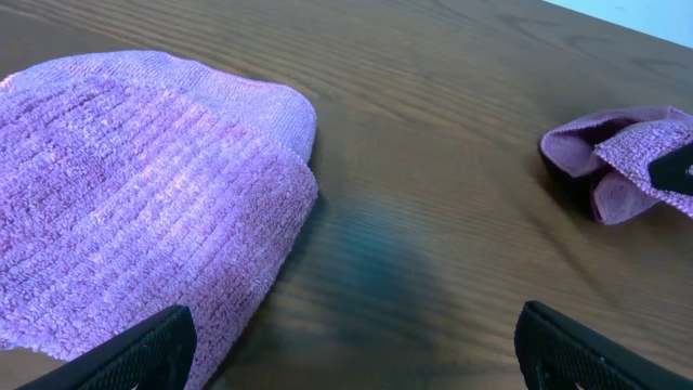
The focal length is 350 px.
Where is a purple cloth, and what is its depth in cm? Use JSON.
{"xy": [604, 145], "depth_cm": 21.2}
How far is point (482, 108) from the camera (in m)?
0.335
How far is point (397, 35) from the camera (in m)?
0.376
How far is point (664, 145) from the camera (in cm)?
19.0
